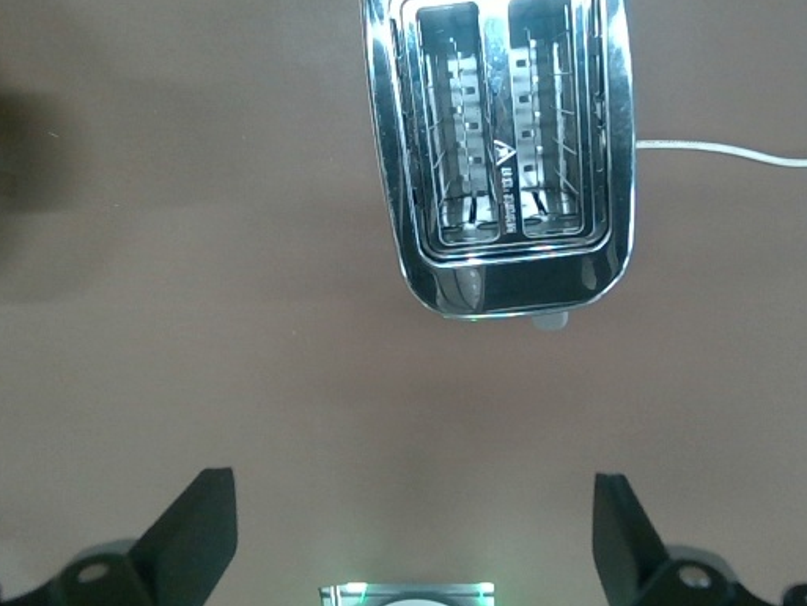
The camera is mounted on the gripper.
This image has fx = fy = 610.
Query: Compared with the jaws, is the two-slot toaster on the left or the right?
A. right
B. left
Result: A.
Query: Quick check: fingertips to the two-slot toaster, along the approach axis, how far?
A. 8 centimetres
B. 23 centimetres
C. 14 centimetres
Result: B.
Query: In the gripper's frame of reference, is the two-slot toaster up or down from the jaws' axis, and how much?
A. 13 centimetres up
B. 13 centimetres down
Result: A.
